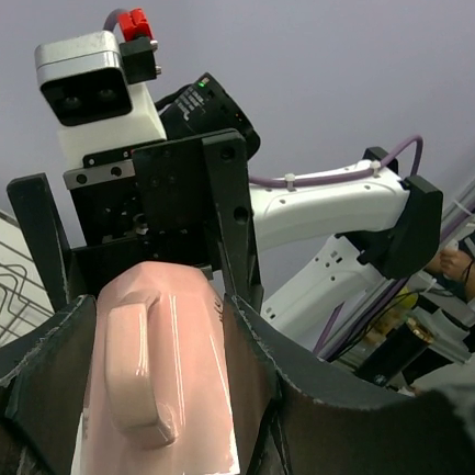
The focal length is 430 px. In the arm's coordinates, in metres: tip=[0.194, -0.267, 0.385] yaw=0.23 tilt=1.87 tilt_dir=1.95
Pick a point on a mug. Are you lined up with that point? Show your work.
Mug: pixel (158, 438)
Where the gripper would land if it went straight down: (144, 344)
Error right in the image ≈ 0.017 m
Error up in the image ≈ -0.017 m
Image right, in the arm's axes = (cos(yaw), sin(yaw)) = (cos(0.23), sin(0.23)) = (0.974, 0.228)
Image up, in the arm's axes = (-sin(yaw), cos(yaw)) = (-0.228, 0.974)
Move = error right * image right + error up * image up = 0.017 * (0.974, 0.228) + (-0.017) * (-0.228, 0.974) = (0.020, -0.013) m
New position = tip + move = (0.194, -0.267) + (0.020, -0.013) = (0.214, -0.280) m
Distance to move = sqrt(0.020^2 + (-0.013)^2) = 0.024 m
Lined up (within 0.02 m)? 0.024 >= 0.02, so no
